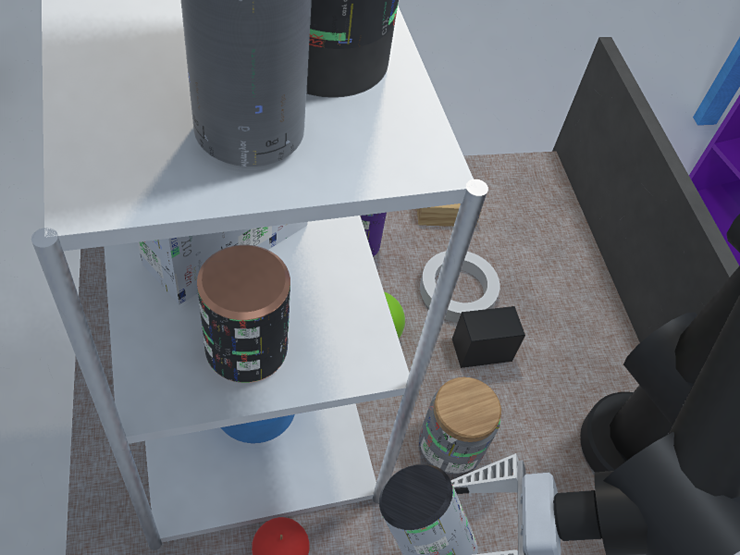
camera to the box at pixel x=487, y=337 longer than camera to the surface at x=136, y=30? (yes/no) yes
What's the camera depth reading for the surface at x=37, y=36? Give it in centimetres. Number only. 255
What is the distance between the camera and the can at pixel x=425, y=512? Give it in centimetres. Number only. 72
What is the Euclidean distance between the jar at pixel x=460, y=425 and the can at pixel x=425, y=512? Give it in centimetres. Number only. 17
